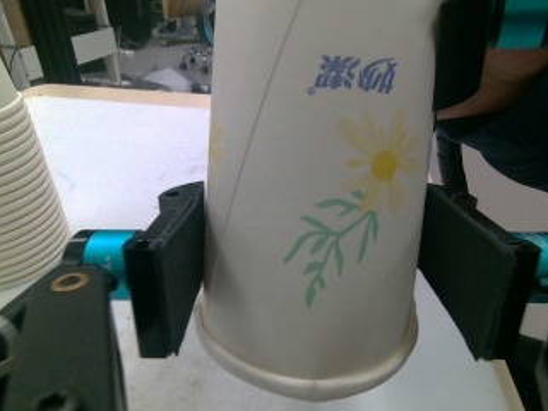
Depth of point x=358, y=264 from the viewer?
About 8.1 cm.
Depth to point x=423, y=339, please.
Looks like 19.9 cm.
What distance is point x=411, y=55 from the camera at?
I'd estimate 7.3 cm.
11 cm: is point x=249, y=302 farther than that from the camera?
no
